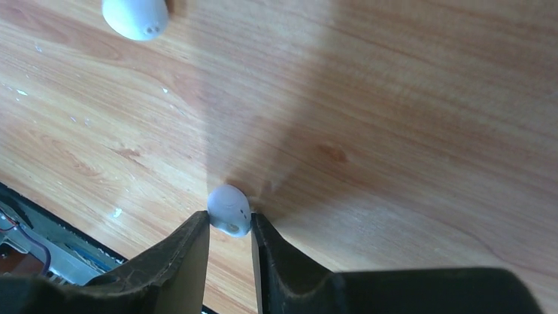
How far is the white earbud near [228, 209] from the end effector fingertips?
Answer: 9 mm.
